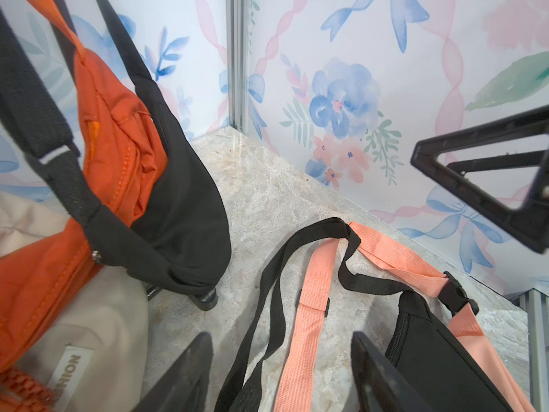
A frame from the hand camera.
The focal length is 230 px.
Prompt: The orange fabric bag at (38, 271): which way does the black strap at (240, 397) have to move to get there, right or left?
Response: Left

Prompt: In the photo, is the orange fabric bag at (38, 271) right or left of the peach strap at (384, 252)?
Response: Left

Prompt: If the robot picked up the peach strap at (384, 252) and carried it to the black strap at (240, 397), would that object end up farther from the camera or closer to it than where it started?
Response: Closer

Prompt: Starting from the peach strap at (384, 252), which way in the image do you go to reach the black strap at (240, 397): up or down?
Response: Down

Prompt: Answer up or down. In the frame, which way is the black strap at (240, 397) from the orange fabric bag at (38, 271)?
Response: Down

